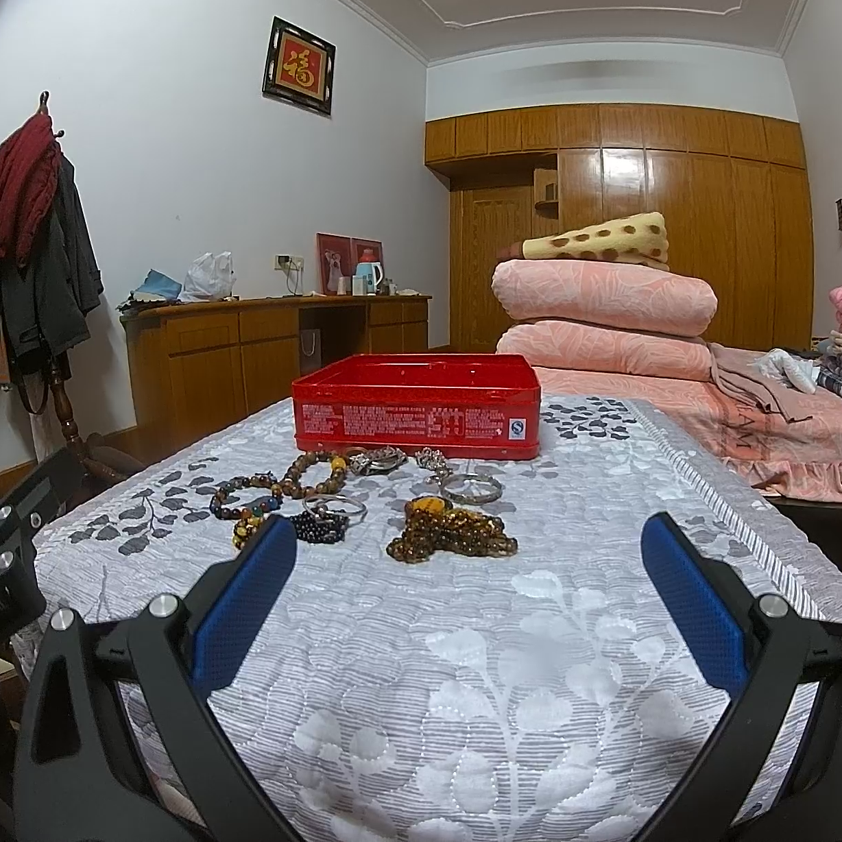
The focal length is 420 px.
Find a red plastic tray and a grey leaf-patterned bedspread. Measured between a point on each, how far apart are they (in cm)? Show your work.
Red plastic tray: pixel (458, 404), depth ≈ 38.1 cm
Grey leaf-patterned bedspread: pixel (454, 698), depth ≈ 13.2 cm
Offset in the image plane ≈ 11.1 cm
Depth offset = 38.1 - 13.2 = 24.9 cm
Total distance = √(offset in the image plane² + depth offset²) = √(11.1² + 24.9²) = 27.3 cm
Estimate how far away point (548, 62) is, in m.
2.976
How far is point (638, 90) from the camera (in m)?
2.760
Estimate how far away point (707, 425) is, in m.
0.834
